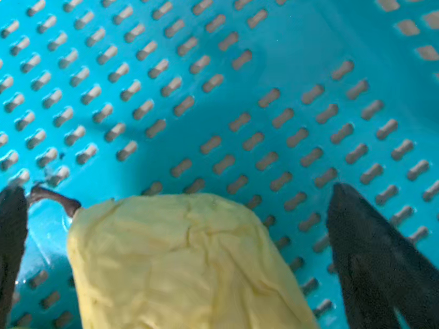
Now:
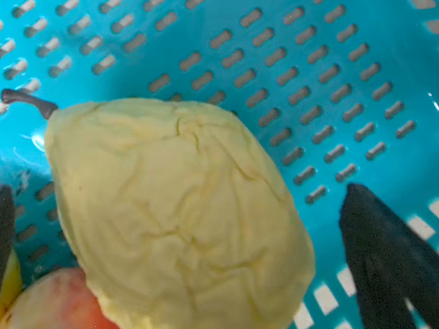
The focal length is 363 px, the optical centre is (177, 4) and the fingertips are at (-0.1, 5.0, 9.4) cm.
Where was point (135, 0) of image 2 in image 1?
[153, 86]
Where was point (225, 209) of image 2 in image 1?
out of view
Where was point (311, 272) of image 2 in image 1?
out of view
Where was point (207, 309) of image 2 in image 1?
out of view
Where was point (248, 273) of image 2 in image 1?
out of view
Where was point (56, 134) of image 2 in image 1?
[75, 240]
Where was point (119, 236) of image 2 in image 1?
out of view
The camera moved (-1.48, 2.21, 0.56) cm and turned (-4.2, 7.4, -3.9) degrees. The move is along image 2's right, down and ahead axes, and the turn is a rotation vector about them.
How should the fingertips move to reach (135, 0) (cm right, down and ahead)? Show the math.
In image 1: (153, 86)
Lens distortion: small, but non-square pixels can throw off triangulation
Depth ≈ 15.1 cm
Right of the camera = (x - centre x) · depth / focal length = (135 - 177) · 15.1 / 363 = -1.7 cm
Down from the camera = (y - centre y) · depth / focal length = (0 - 4) · 15.1 / 363 = -0.2 cm
From the fingertips = (right, down, depth) - fingertips = (-1.7, -0.2, 15.1) - (-0.1, 5.0, 9.4) = (-1.6, -5.2, 5.7) cm
If I closed now, would that point be between the fingertips? no
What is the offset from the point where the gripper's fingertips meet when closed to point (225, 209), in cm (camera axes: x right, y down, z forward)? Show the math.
In image 1: out of view, so can't triangulate
Depth ≈ 9.5 cm
Right of the camera ≈ 1.3 cm
Down from the camera ≈ 5.1 cm
From the fingertips = (right, down, depth) - fingertips = (1.3, 5.1, 9.5) - (-0.1, 5.0, 9.4) = (1.4, 0.1, 0.1) cm
If I closed now, would that point be between the fingertips? yes
